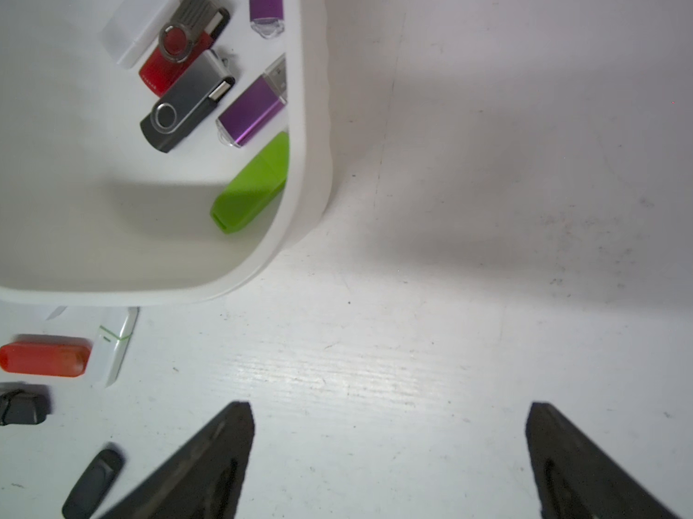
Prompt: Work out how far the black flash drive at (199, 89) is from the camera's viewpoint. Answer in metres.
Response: About 0.158m.

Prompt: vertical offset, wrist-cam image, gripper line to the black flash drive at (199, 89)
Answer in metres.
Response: Up: 0.083m.

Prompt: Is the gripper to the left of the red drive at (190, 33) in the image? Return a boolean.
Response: False

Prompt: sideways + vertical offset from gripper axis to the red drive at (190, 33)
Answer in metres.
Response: Left: 0.098m, up: 0.107m.

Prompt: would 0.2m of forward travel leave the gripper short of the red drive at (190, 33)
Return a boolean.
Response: False

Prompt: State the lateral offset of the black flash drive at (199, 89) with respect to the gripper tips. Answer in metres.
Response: Left: 0.093m.

